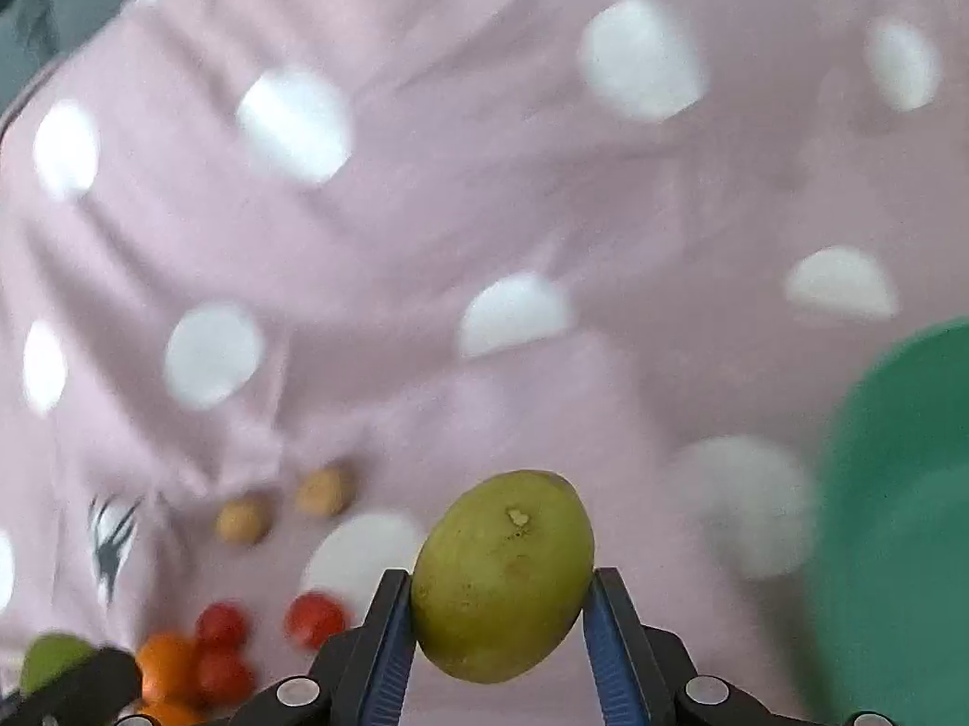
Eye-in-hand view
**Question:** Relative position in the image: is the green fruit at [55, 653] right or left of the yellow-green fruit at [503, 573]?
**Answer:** left

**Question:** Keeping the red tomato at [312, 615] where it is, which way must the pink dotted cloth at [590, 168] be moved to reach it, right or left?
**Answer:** left

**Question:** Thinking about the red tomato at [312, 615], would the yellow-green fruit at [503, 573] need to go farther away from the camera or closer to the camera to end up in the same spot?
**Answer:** farther

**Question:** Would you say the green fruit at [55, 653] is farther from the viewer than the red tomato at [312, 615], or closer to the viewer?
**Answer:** closer

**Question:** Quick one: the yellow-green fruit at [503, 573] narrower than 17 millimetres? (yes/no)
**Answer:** no

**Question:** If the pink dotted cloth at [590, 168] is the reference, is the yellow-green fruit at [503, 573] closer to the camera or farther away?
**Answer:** closer

